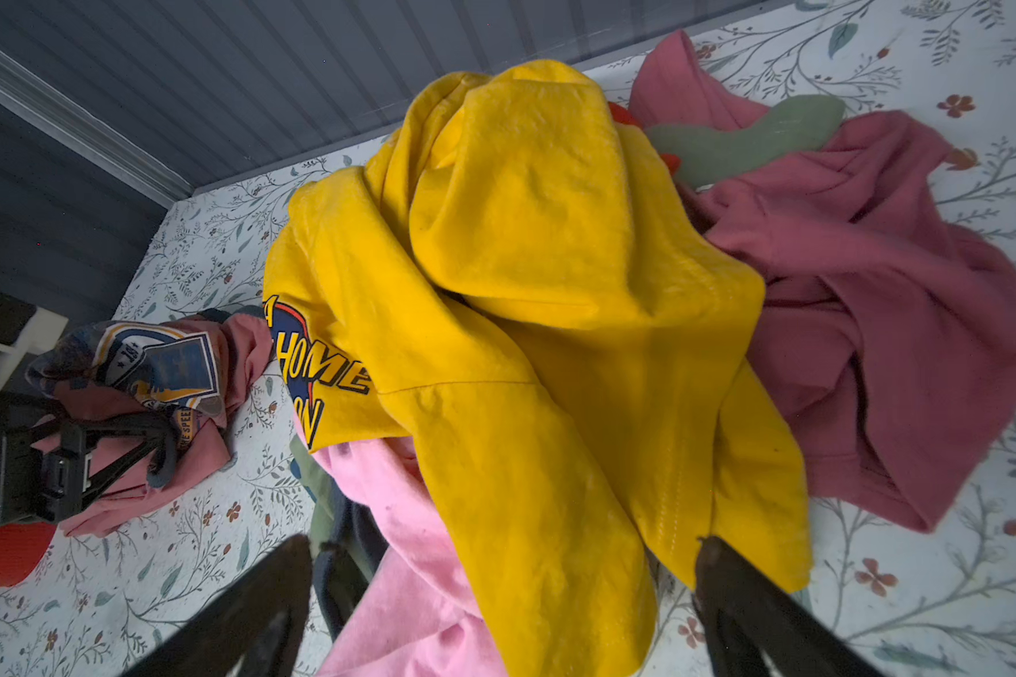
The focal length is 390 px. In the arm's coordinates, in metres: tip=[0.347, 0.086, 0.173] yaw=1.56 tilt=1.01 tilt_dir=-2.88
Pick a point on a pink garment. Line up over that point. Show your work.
Pink garment: at (890, 355)
Where the gripper would land: (576, 555)
Error right in the picture: about 0.138 m
Error up in the picture: about 0.069 m
Picture right, in the arm's axes = (cos(yaw), sin(yaw)) = (cos(1.56), sin(1.56)) = (0.011, 1.000)
Picture up, in the arm's axes = (-sin(yaw), cos(yaw)) = (-1.000, 0.011)
Move = error right * picture right + error up * picture up = 0.138 * (0.011, 1.000) + 0.069 * (-1.000, 0.011) = (-0.067, 0.139) m
New position = tip + move = (0.347, 0.086) + (-0.067, 0.139) = (0.280, 0.225) m
Length of the move = sqrt((-0.067)^2 + 0.139^2) = 0.154 m
Lined up before the move (within 0.02 m)? 0.154 >= 0.02, so no
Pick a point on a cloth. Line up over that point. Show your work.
Cloth: at (518, 283)
Where the gripper would land: (576, 555)
Error right in the picture: about -0.004 m
Error up in the picture: about 0.096 m
Picture right, in the arm's axes = (cos(yaw), sin(yaw)) = (cos(1.56), sin(1.56)) = (0.011, 1.000)
Picture up, in the arm's axes = (-sin(yaw), cos(yaw)) = (-1.000, 0.011)
Move = error right * picture right + error up * picture up = -0.004 * (0.011, 1.000) + 0.096 * (-1.000, 0.011) = (-0.096, -0.003) m
New position = tip + move = (0.347, 0.086) + (-0.096, -0.003) = (0.251, 0.083) m
Length of the move = sqrt((-0.096)^2 + (-0.003)^2) = 0.096 m
Lined up before the move (within 0.02 m)? 0.096 >= 0.02, so no
